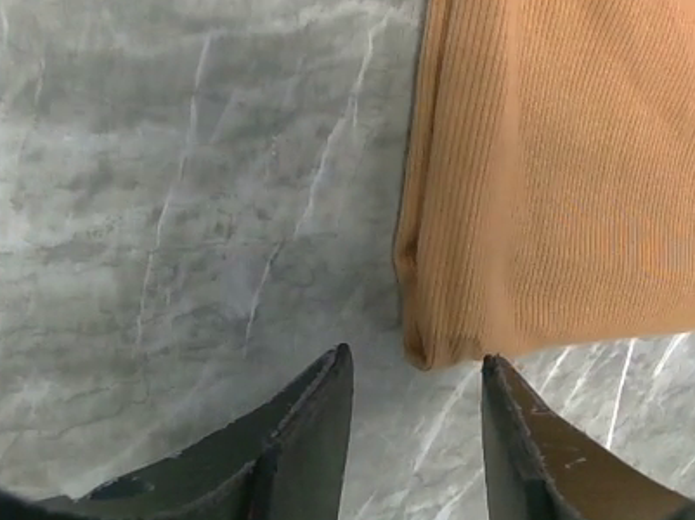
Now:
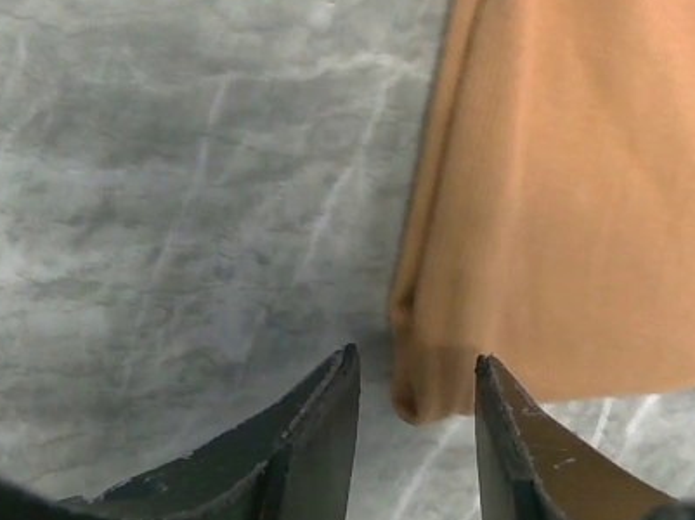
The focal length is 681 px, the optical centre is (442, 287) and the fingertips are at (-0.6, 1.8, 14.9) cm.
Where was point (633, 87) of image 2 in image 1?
[631, 16]
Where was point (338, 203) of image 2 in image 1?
[334, 155]
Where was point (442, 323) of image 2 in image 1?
[446, 273]
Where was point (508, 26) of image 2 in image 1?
out of view
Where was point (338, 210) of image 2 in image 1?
[335, 162]
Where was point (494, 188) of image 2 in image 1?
[489, 131]
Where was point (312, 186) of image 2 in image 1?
[306, 139]
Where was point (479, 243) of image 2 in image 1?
[476, 190]
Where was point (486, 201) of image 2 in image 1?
[480, 146]
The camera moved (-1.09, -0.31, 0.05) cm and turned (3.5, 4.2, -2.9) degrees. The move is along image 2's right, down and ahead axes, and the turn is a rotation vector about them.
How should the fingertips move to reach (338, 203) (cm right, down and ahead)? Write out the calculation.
Same point in image 1: (334, 155)
Lens distortion: small
Corrected for the turn = (334, 155) rotated by (-3.5, -4.2, 2.9) degrees = (289, 190)
Shift in x = 289 - 338 = -49 px
Pixels from centre = 289 - 442 = -153 px
Depth = (focal length * move right - pixels from centre * move ahead) / shift = (681 * (-1.09) - (-153) * 0.05) / (-49) = (-742.29 - (-7.65)) / (-49) = -734.64 / (-49) = 15.0 cm
Right of the camera = (x - centre x) * depth / focal length = (338 - 442) * 15.0 / 681 = -2.3 cm
Down from the camera = (y - centre y) * depth / focal length = (203 - 287) * 15.0 / 681 = -1.9 cm
Offset = (right, down, depth) - fingertips = (-2.3, -1.9, 15.0) - (-0.6, 1.8, 14.9) = (-1.7, -3.7, 0.1) cm
Is that point where the fingertips would close? no
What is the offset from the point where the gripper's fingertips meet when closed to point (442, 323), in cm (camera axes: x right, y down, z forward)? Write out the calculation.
Same point in image 1: (446, 273)
Lens distortion: small
Corrected for the turn = (446, 273) rotated by (-3.5, -4.2, 2.9) degrees = (396, 314)
Shift in x = 396 - 442 = -46 px
Pixels from centre = 396 - 442 = -46 px
Depth = (focal length * move right - pixels from centre * move ahead) / shift = (681 * (-1.09) - (-46) * 0.05) / (-46) = (-742.29 - (-2.3)) / (-46) = -739.99 / (-46) = 16.1 cm
Right of the camera = (x - centre x) * depth / focal length = (442 - 442) * 16.1 / 681 = 0.0 cm
Down from the camera = (y - centre y) * depth / focal length = (323 - 287) * 16.1 / 681 = 0.9 cm
Offset = (right, down, depth) - fingertips = (0.0, 0.9, 16.1) - (-0.6, 1.8, 14.9) = (0.6, -0.9, 1.2) cm
Is that point where the fingertips would close? maybe
